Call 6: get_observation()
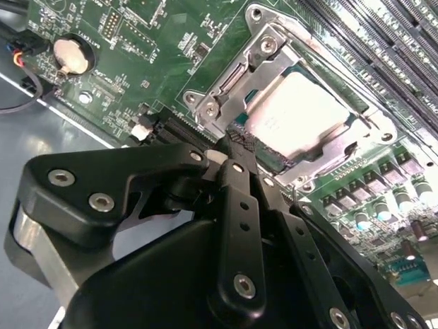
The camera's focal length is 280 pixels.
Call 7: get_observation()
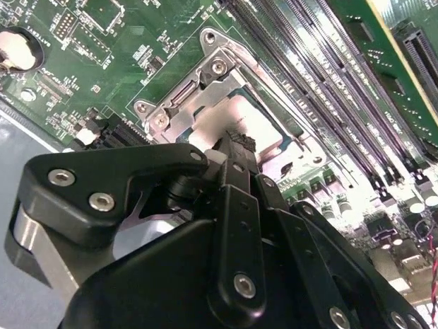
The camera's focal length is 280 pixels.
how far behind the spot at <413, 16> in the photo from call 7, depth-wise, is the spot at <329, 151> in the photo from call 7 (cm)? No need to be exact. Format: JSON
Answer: {"value_cm": 4}
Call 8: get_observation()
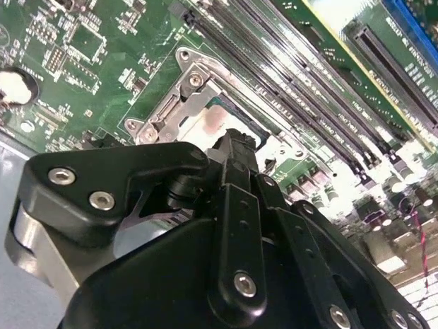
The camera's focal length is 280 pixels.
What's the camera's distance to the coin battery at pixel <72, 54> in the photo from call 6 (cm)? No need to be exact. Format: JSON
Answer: {"value_cm": 15}
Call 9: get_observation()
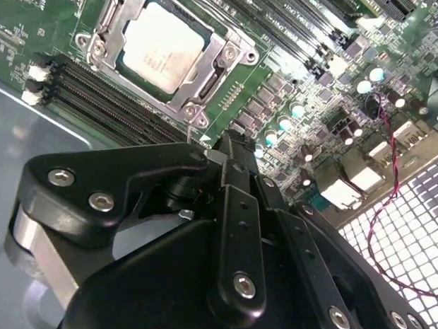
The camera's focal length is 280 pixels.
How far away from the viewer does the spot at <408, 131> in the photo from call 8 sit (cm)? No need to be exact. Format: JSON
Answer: {"value_cm": 14}
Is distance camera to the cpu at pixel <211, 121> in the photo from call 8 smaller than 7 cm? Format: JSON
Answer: {"value": false}
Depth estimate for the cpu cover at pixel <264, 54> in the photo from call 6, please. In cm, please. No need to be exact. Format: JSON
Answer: {"value_cm": 13}
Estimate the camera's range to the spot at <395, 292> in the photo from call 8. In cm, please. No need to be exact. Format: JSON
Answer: {"value_cm": 9}
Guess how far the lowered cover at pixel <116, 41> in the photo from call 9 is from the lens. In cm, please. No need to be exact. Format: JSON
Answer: {"value_cm": 17}
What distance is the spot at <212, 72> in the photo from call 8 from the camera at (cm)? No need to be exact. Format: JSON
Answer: {"value_cm": 15}
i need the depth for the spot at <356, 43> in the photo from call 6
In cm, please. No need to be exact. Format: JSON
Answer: {"value_cm": 12}
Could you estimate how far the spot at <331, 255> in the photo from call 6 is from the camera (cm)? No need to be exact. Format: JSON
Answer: {"value_cm": 10}
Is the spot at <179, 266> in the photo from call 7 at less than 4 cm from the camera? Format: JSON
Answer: {"value": false}
